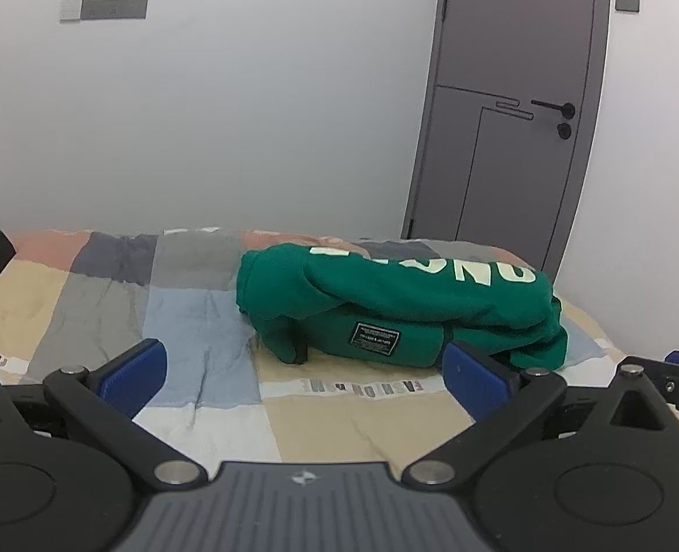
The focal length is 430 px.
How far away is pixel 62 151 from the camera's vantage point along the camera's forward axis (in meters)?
1.428

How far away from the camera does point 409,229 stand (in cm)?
219.9

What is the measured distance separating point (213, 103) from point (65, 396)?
1719 millimetres

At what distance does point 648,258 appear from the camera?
105.4 cm

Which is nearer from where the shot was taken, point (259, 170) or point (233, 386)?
point (233, 386)

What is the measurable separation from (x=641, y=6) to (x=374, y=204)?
1.488 meters

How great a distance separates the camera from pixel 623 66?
99.6 centimetres

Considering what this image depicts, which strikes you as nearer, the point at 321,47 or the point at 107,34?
the point at 107,34

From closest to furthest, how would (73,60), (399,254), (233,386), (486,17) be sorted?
(233,386) → (399,254) → (73,60) → (486,17)

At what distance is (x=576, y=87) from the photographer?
1181mm

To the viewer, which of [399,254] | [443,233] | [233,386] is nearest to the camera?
[233,386]

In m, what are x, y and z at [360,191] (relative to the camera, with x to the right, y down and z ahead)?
(0.098, -0.393, 2.001)

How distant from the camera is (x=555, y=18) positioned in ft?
3.851

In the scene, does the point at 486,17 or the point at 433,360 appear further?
the point at 486,17

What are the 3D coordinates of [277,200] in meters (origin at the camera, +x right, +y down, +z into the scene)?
(-0.277, -0.332, 1.874)

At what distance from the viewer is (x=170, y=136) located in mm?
1575

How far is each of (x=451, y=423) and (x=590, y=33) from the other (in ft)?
4.251

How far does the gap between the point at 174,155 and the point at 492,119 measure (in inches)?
50.84

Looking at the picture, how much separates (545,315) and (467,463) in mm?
630

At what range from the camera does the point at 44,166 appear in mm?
1424

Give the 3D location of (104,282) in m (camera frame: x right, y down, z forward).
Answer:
(-0.400, 0.019, 0.661)

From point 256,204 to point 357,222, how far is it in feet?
1.668

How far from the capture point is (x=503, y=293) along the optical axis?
598mm
